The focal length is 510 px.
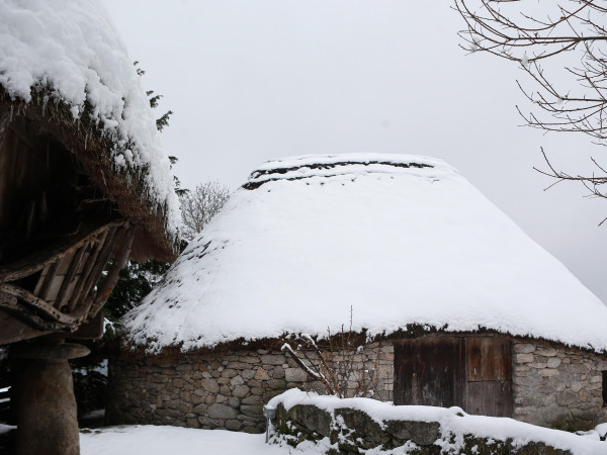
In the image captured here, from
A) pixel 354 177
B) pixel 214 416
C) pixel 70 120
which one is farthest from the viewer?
pixel 354 177

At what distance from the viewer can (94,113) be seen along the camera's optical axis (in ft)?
9.96

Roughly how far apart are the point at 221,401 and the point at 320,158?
6133 mm

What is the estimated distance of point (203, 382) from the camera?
7300 mm

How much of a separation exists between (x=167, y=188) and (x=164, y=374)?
3880 mm

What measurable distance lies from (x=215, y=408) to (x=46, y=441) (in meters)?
2.66

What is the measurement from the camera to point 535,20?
2282 mm

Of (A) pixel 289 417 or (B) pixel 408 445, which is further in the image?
(A) pixel 289 417

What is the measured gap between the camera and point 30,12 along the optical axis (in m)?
2.56

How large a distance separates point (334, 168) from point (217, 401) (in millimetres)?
5749

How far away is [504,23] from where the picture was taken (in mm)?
2171

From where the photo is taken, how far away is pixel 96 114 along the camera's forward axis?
3046mm

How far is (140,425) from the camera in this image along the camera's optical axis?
7593mm

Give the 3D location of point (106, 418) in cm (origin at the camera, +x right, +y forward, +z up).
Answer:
(-316, 820, -306)

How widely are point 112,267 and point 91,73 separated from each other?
2.80m

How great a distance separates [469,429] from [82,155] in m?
3.19

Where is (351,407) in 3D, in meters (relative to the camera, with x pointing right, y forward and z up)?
(0.41, 4.27, -1.53)

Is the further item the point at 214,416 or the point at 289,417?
the point at 214,416

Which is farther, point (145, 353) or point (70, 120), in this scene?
point (145, 353)

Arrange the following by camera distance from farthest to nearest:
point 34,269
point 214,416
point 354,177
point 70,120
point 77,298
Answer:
point 354,177
point 214,416
point 77,298
point 34,269
point 70,120

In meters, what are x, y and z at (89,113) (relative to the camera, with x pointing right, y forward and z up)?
(-1.26, 3.00, 0.67)

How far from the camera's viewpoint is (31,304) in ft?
12.4

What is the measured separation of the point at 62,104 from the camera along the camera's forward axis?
2731 mm
